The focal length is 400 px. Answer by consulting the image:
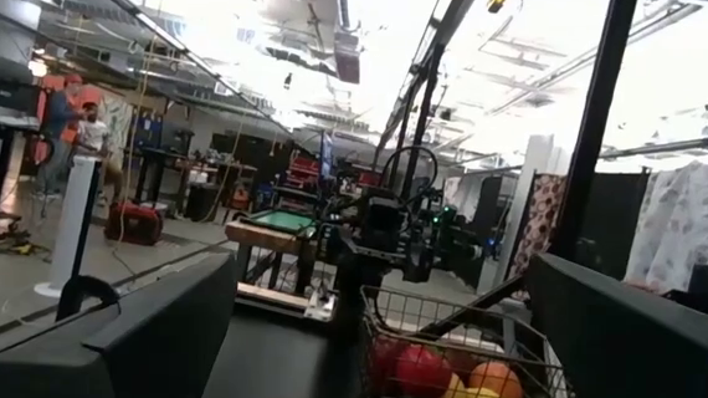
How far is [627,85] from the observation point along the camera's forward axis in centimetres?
392.2

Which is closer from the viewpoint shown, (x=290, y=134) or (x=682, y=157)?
(x=682, y=157)

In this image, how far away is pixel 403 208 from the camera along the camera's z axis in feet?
2.130

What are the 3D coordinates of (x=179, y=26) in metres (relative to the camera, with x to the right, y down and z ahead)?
(-2.130, -2.096, 4.883)

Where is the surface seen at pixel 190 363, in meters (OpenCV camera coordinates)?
(-0.034, 0.034, 0.081)

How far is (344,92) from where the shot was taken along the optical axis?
5.547 metres

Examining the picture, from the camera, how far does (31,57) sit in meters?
4.603

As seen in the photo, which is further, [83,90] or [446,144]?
[446,144]

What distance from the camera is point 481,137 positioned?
5.384 m

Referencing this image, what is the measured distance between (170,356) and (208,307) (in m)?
0.015

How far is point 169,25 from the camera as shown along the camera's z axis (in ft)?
15.785

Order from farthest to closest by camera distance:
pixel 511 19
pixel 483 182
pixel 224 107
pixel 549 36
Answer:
1. pixel 224 107
2. pixel 483 182
3. pixel 549 36
4. pixel 511 19

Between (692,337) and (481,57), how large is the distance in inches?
194.04

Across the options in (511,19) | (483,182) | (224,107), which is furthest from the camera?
(224,107)

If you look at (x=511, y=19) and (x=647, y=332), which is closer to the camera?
(x=647, y=332)

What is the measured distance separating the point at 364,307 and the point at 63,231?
2773mm

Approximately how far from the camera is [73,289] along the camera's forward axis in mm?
625

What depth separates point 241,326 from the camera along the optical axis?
0.685m

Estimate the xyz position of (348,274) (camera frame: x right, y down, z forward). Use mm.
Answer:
(-11, 138, 737)

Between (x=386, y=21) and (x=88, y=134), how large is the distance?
3338mm

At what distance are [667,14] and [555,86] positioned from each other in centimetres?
164.8

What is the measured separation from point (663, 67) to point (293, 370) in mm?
4350

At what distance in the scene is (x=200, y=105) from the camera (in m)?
5.611
